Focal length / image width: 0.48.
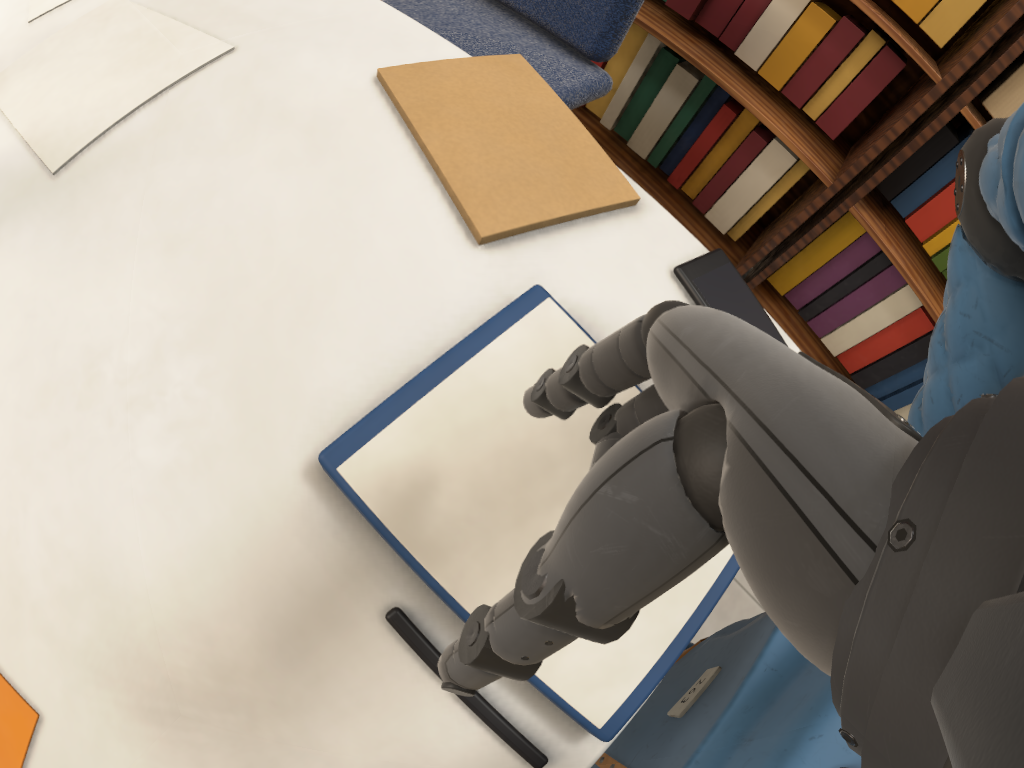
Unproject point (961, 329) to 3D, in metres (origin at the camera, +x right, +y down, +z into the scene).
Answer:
(0.265, -0.032, 0.201)

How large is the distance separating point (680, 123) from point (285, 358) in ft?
5.060

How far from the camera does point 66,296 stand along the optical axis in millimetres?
274

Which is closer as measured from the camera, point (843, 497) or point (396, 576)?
point (843, 497)

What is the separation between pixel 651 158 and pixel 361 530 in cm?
166.6

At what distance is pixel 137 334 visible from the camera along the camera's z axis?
286mm

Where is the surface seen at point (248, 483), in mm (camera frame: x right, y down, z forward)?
(-168, 64, 278)

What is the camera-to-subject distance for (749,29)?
102.1 centimetres

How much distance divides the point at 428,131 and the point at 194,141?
22.8 centimetres

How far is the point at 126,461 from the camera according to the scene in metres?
0.256

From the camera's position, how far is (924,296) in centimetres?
103.5

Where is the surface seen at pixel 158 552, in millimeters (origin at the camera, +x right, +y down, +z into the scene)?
(-226, 108, 244)

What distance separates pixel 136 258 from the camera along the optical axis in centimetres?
30.3

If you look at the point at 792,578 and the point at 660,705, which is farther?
the point at 660,705

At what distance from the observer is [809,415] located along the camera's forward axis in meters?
0.064

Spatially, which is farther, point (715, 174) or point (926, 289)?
point (715, 174)

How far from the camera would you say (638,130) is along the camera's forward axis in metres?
1.514

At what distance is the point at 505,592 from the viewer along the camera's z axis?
26.9 centimetres

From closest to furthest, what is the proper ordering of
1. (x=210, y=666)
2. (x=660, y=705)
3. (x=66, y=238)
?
(x=210, y=666)
(x=66, y=238)
(x=660, y=705)

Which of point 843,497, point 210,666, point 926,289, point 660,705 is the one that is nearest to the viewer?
point 843,497

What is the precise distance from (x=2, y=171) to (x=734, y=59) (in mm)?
1738

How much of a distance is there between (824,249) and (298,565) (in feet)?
5.325

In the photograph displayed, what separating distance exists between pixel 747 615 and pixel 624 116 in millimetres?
1666
